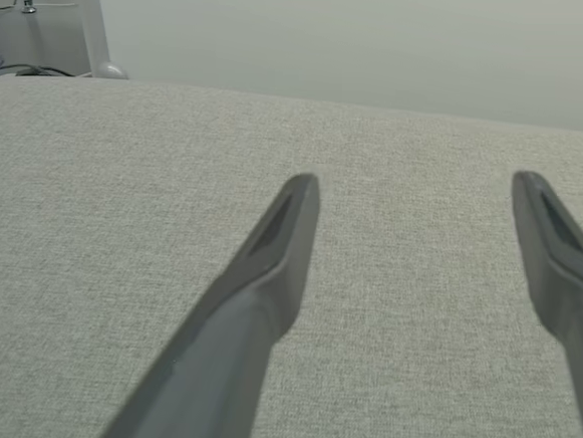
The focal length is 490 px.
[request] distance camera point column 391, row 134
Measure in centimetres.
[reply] 37.3
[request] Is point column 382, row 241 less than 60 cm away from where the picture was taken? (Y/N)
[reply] Y
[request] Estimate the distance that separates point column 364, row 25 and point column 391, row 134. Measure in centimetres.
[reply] 28.3
